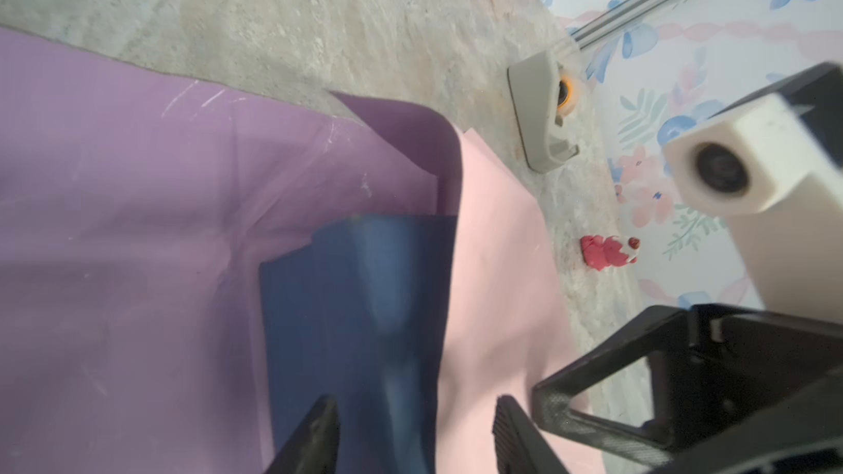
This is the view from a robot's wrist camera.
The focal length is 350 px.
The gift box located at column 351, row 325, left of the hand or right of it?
left

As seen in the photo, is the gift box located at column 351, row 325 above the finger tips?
yes

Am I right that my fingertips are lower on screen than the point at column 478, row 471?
no

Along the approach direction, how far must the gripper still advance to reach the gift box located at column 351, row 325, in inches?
0.5 inches

